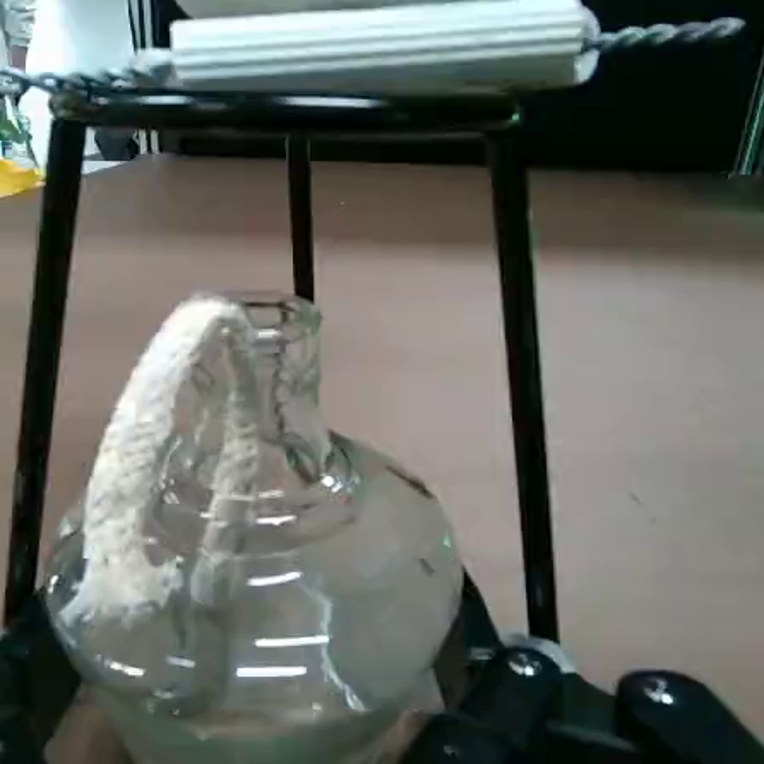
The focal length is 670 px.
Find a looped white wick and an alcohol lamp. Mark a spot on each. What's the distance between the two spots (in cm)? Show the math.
Looped white wick: at (137, 475), depth: about 10.5 cm
Alcohol lamp: at (268, 612), depth: about 10.4 cm
Difference across the image: about 3.0 cm
Depth difference = 10.5 - 10.4 = 0.1 cm
Straight-line distance = sqrt(difference across the image^2 + depth difference^2) = sqrt(3.0^2 + 0.1^2) = 3.0 cm
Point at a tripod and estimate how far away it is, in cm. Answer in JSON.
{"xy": [523, 387], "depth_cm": 10.8}
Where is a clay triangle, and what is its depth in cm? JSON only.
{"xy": [386, 45], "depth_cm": 9.0}
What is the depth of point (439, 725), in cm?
7.9
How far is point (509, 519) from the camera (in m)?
0.214
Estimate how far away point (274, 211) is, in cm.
75.1
